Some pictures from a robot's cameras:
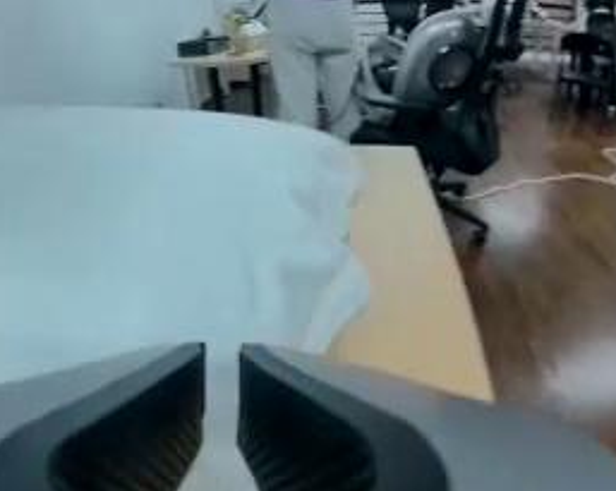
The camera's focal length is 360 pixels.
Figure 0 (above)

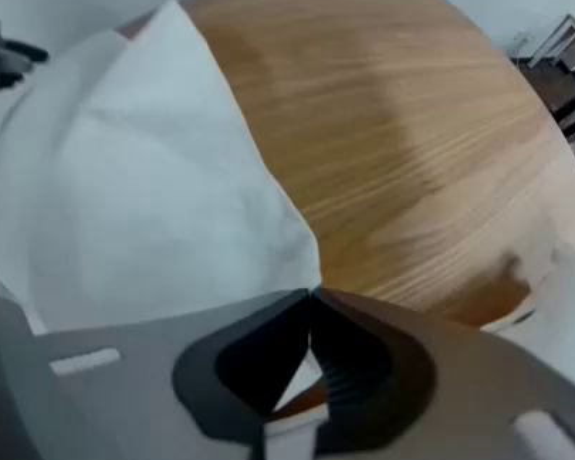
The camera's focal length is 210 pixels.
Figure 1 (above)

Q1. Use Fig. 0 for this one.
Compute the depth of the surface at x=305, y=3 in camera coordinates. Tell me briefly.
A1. Approximately 1.19 m.

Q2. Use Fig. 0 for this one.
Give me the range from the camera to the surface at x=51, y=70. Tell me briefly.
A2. 1.34 m.

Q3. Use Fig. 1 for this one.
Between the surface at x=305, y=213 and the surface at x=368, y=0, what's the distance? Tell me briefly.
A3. Looks like 0.28 m.

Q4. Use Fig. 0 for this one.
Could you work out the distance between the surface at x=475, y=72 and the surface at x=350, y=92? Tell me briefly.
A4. Around 0.53 m, point to point.

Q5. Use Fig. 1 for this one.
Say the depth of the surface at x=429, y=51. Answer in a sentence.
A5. That's 0.14 m.

